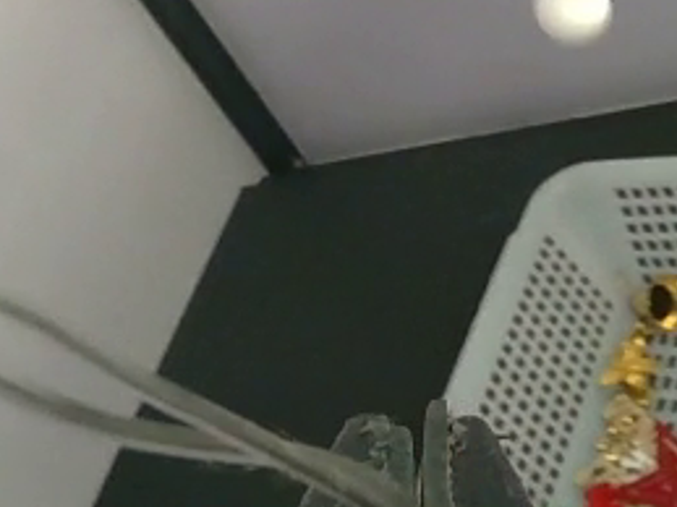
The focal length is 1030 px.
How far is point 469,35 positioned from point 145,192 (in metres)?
0.32

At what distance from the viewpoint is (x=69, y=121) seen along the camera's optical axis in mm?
868

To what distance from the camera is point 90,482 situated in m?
0.86

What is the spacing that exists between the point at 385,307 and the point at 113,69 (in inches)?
12.79

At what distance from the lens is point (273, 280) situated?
927mm

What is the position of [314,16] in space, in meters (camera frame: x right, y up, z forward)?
(-0.022, 0.220, 0.940)

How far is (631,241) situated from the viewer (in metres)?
0.68

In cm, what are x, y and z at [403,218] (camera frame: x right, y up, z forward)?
(5.8, 3.2, 89.3)

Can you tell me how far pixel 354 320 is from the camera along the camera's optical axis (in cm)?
84.2

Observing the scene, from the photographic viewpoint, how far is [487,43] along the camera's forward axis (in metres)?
0.90

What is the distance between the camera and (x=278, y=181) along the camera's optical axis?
1.02 metres

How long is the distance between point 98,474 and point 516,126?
479mm

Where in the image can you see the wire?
(1, 327)

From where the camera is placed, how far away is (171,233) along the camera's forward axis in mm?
960

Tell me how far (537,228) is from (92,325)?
1.313 ft
